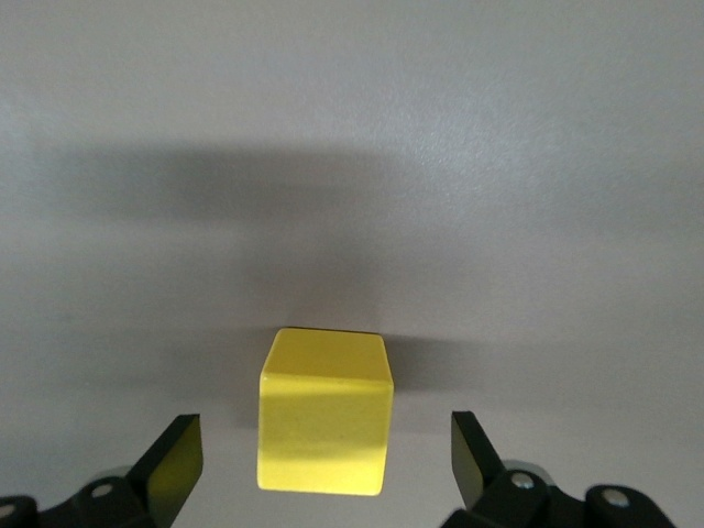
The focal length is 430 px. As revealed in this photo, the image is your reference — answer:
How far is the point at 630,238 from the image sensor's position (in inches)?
7.63

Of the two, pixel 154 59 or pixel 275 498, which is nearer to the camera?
pixel 154 59

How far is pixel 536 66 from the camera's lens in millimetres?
177

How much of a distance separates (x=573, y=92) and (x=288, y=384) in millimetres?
168

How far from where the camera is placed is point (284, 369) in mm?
163

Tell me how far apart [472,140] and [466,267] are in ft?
0.185

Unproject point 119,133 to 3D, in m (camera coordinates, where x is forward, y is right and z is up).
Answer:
(0.180, -0.100, 0.056)

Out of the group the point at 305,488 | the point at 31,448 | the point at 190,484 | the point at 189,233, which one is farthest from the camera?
the point at 31,448

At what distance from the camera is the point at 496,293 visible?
0.198 meters

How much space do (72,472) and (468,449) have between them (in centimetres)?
20.5

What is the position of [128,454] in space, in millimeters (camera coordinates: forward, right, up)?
(213, -114, -96)

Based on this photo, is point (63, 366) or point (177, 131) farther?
point (63, 366)

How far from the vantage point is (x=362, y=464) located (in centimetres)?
16.4

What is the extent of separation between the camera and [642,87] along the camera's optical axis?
0.179m

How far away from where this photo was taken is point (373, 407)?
159 millimetres

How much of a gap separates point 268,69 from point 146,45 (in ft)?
0.166

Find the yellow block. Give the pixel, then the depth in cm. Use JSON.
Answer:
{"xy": [326, 425], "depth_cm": 16.0}

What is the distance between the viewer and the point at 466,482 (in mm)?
129
